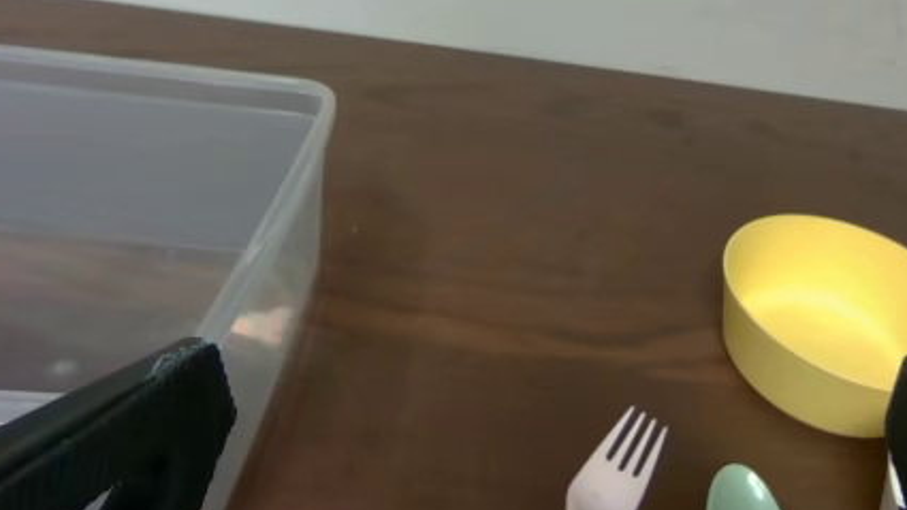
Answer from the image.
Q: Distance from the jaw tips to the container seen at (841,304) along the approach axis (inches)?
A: ~9.4 in
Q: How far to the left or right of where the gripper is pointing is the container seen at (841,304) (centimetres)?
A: 15.9 cm to the right
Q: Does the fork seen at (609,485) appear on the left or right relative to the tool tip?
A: right
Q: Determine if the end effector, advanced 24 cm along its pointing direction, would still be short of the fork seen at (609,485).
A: no
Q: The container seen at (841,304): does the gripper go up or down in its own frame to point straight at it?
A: down
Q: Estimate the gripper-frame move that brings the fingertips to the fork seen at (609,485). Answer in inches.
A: 0.9 in to the right, 6.3 in down, 4.7 in forward
